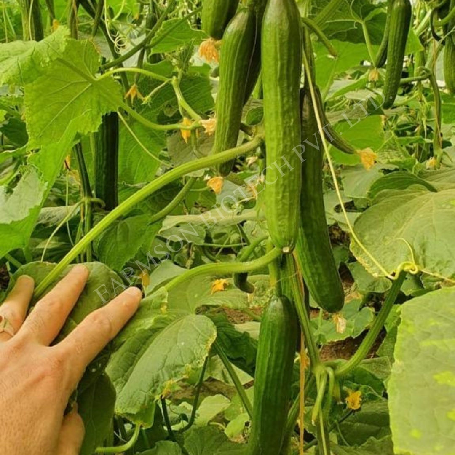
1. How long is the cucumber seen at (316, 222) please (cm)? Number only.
17.3
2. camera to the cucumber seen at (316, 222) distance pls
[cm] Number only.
78.4
